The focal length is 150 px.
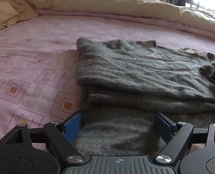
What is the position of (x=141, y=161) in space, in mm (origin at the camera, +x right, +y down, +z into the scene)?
(15, 34, 61)

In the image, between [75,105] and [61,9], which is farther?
[61,9]

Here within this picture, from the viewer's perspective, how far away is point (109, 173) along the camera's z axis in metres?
0.054

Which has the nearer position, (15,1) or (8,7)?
(8,7)

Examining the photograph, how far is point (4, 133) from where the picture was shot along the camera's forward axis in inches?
4.76

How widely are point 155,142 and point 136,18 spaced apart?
584mm

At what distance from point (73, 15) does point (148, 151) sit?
0.611 meters

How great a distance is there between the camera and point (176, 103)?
0.166 metres

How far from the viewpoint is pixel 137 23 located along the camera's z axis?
597mm

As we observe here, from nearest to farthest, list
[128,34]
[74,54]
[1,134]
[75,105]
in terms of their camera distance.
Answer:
[1,134] < [75,105] < [74,54] < [128,34]

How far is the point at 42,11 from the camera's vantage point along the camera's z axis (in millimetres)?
580

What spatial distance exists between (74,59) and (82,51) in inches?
0.91

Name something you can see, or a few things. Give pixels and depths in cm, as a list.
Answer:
- pink bedsheet (19, 71): 20.9 cm
- grey sweater (140, 75): 20.0 cm

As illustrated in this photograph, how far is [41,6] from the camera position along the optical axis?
567mm

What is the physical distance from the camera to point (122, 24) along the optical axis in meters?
0.524

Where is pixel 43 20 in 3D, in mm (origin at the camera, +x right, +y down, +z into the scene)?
(-259, -260, 511)

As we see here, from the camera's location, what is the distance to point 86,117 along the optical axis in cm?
14.9

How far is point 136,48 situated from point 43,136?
27.4 centimetres
